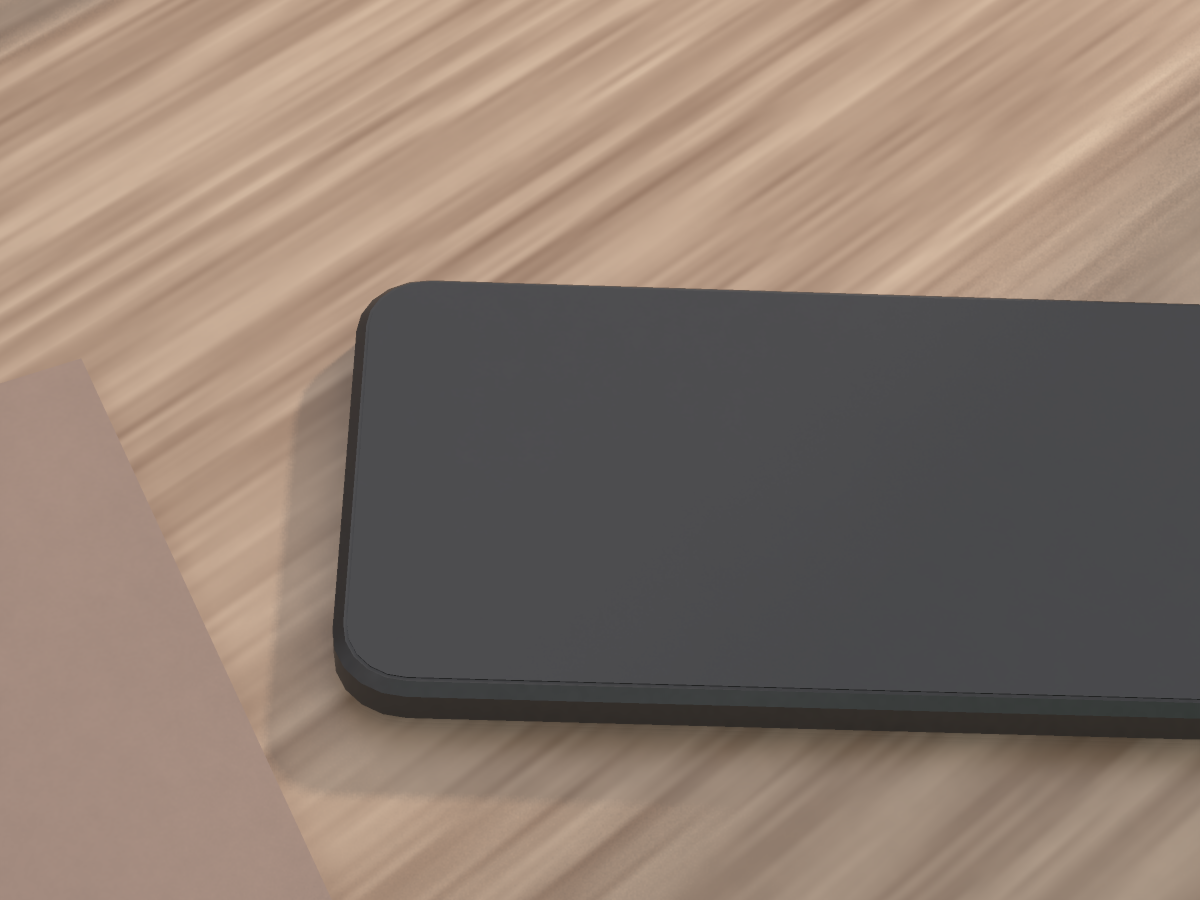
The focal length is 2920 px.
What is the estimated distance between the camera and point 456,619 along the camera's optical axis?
0.39 m

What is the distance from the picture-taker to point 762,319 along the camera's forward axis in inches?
16.83

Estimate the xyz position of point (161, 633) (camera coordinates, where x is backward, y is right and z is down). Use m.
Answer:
(-0.394, -0.059, 0.025)

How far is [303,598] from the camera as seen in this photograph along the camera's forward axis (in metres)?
0.40

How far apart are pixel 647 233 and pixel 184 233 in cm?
7.1

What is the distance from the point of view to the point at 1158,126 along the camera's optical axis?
1.536 ft

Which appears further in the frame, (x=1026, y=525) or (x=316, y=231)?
(x=316, y=231)

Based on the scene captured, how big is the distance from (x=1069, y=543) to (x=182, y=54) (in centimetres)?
16.7

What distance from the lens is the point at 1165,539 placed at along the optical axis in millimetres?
405

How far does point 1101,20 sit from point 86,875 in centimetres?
22.5

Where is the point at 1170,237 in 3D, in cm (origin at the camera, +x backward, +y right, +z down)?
(-45.3, 8.8, -3.3)

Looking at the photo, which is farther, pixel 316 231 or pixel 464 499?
pixel 316 231

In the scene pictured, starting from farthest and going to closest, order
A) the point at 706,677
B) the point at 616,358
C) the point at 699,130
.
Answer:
1. the point at 699,130
2. the point at 616,358
3. the point at 706,677

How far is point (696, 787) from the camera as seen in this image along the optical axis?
1.265 feet

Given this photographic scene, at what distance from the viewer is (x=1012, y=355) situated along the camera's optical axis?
16.73 inches

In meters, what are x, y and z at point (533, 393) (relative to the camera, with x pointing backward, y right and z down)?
(-0.417, -0.009, -0.008)

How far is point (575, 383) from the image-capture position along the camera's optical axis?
41.8cm

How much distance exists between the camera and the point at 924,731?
1.282 ft

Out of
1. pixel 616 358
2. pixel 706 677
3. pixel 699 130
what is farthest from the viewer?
pixel 699 130

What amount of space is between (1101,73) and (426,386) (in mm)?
132

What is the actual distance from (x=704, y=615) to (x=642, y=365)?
4.5 centimetres
